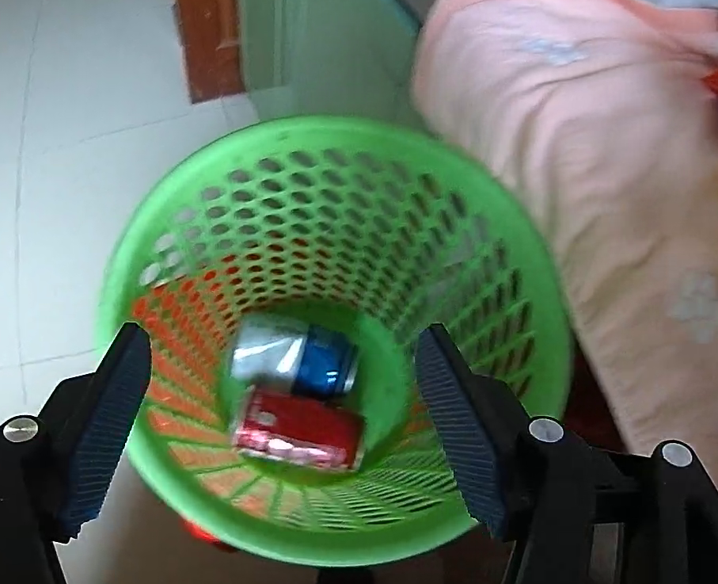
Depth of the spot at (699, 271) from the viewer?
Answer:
It's 20.5 cm away.
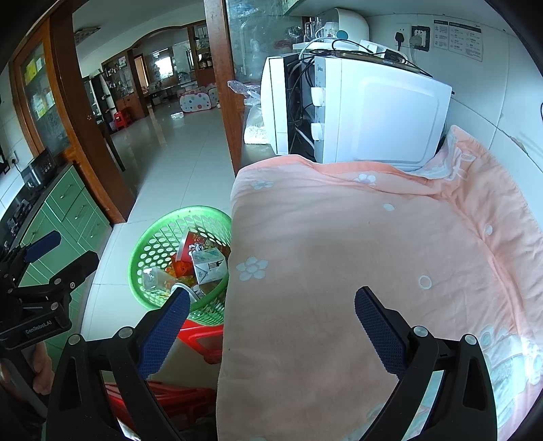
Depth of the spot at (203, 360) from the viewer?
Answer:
It's 76.3 cm away.
